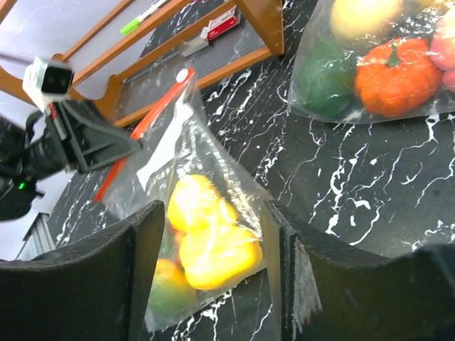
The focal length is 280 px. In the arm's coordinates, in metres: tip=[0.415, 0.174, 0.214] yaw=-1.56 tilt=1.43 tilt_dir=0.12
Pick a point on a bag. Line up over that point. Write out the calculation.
Bag: at (375, 60)
Going straight down, the gripper lands at: (329, 263)
Error right in the picture ≈ 0.101 m
Error up in the picture ≈ 0.176 m
Picture right, in the arm's axes = (cos(yaw), sin(yaw)) = (cos(-1.56), sin(-1.56)) = (0.011, -1.000)
Picture up, in the arm's axes = (-sin(yaw), cos(yaw)) = (1.000, 0.011)
Move = error right · picture right + error up · picture up = 0.101 · (0.011, -1.000) + 0.176 · (1.000, 0.011) = (0.177, -0.099) m
Goal = tip + move = (0.415, 0.174) + (0.177, -0.099) = (0.592, 0.075) m
Length of the move = √(0.177² + (-0.099)²) = 0.203 m
Lined up to begin with (within 0.02 m)? 0.203 ≥ 0.02, so no
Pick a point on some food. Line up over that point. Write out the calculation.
Food: at (397, 78)
Going straight down, the gripper lands at: (329, 263)
Error right in the picture ≈ 0.112 m
Error up in the picture ≈ 0.146 m
Picture right, in the arm's axes = (cos(yaw), sin(yaw)) = (cos(-1.56), sin(-1.56)) = (0.011, -1.000)
Picture up, in the arm's axes = (-sin(yaw), cos(yaw)) = (1.000, 0.011)
Move = error right · picture right + error up · picture up = 0.112 · (0.011, -1.000) + 0.146 · (1.000, 0.011) = (0.147, -0.110) m
Goal = tip + move = (0.415, 0.174) + (0.147, -0.110) = (0.562, 0.064) m
Length of the move = √(0.147² + (-0.110)²) = 0.184 m
Lined up to begin with (within 0.02 m)? 0.184 ≥ 0.02, so no
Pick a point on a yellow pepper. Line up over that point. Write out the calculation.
Yellow pepper: at (218, 256)
Going straight down, the gripper lands at: (329, 263)
Error right in the picture ≈ -0.095 m
Error up in the picture ≈ 0.009 m
Picture right, in the arm's axes = (cos(yaw), sin(yaw)) = (cos(-1.56), sin(-1.56)) = (0.011, -1.000)
Picture up, in the arm's axes = (-sin(yaw), cos(yaw)) = (1.000, 0.011)
Move = error right · picture right + error up · picture up = -0.095 · (0.011, -1.000) + 0.009 · (1.000, 0.011) = (0.008, 0.095) m
Goal = tip + move = (0.415, 0.174) + (0.008, 0.095) = (0.423, 0.269) m
Length of the move = √(0.008² + 0.095²) = 0.095 m
Lined up to begin with (within 0.02 m)? 0.095 ≥ 0.02, so no
